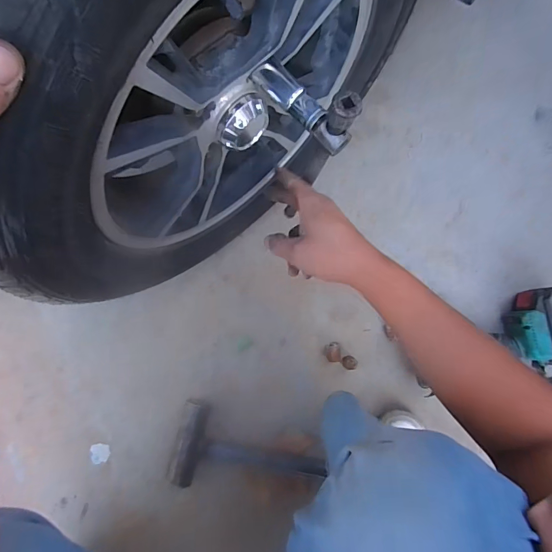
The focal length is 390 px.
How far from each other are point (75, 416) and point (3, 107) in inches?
21.82

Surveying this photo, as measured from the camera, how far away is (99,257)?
337mm

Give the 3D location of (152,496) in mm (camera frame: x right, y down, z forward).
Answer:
(-191, 340, 594)

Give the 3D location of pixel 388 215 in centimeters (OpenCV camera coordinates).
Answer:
(18.8, -10.1, 64.4)

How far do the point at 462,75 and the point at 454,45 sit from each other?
0.053 metres

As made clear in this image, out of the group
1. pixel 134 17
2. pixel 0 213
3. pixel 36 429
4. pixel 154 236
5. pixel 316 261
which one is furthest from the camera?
pixel 36 429

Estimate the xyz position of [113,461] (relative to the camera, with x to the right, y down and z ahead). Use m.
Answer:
(-0.248, 0.284, 0.590)

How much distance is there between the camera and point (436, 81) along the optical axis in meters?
0.649

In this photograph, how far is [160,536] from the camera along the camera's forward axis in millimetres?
588

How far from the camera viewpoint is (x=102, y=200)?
0.293 m

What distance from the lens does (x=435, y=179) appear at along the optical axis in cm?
65.0

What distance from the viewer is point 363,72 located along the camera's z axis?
0.448 metres

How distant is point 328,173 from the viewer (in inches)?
25.12

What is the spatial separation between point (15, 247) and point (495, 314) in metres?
0.642

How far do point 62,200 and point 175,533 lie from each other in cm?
56.3

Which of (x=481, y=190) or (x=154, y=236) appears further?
(x=481, y=190)

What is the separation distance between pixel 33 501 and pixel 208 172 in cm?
56.3

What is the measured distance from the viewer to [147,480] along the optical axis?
595 millimetres

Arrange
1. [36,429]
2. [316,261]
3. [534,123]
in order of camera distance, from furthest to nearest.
[534,123], [36,429], [316,261]

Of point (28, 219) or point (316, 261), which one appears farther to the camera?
point (316, 261)

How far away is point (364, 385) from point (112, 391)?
397 millimetres

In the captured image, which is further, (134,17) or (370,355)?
(370,355)

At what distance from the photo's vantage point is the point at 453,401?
13.29 inches
